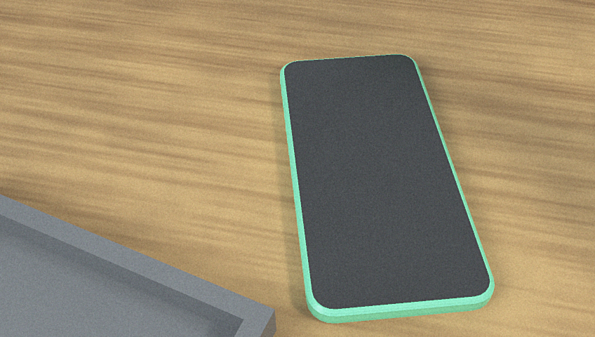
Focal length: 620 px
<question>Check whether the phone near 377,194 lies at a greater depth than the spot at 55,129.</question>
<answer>No.</answer>
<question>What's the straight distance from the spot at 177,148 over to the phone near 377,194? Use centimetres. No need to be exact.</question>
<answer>9</answer>
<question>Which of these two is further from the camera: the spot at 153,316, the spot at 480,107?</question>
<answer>spot at 480,107</answer>
